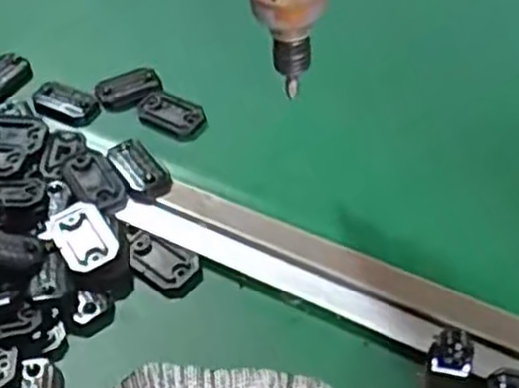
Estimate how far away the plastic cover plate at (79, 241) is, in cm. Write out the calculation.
Edge pixels: (59, 211), (108, 263)
True size ≈ 3.9 cm
Size in pixels = √((108 − 59)² + (263 − 211)²) = 71 px
Focal length ≈ 770 px
Distance from the camera = focal length × true size / size in pixels = 770 × 3.9 / 71 = 42.3 cm
